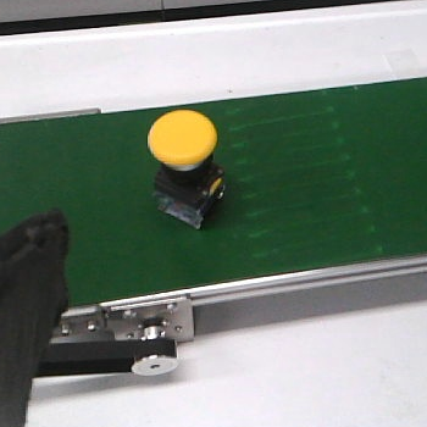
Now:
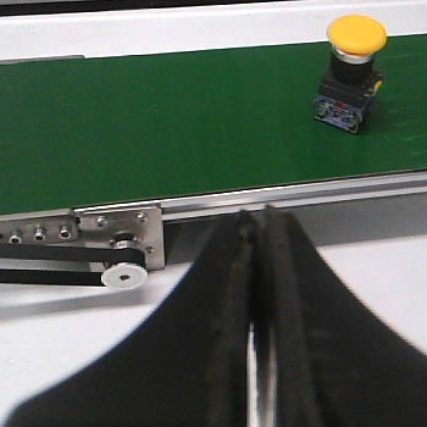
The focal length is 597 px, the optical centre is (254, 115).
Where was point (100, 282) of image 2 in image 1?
[130, 371]
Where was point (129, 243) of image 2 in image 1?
[159, 328]
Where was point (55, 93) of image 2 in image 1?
[71, 158]
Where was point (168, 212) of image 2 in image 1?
[198, 303]
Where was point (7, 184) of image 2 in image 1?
hidden
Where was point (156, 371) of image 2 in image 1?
on the gripper
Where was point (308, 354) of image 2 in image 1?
on the gripper
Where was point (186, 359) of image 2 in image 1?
on the gripper
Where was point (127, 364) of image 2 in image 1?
on the gripper
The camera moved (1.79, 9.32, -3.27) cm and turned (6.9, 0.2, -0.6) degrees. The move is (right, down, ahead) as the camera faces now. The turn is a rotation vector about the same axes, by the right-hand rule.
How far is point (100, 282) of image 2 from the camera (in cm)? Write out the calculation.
Match in image 1: (130, 371)
Lens distortion: small
Corrected for the turn = (130, 371) rotated by (-6.9, -0.2, 0.6) degrees = (117, 460)
Parallax in y = 460 − 282 = 178 px
Pixels from centre = 460 − 115 = 345 px
Depth = (focal length × move down − pixels from centre × move ahead) ÷ parallax = (597 × 9.32 − 345 × (-3.27)) ÷ 178 = (5564.04 − (-1128.15)) ÷ 178 = 6692.19 ÷ 178 = 37.6 cm
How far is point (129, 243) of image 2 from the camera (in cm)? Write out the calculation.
Match in image 1: (159, 328)
Lens distortion: small
Corrected for the turn = (159, 328) rotated by (-6.9, -0.2, 0.6) degrees = (149, 412)
Parallax in y = 412 − 243 = 169 px
Pixels from centre = 412 − 115 = 297 px
Depth = (focal length × move down − pixels from centre × move ahead) ÷ parallax = (597 × 9.32 − 297 × (-3.27)) ÷ 169 = (5564.04 − (-971.19)) ÷ 169 = 6535.23 ÷ 169 = 38.7 cm
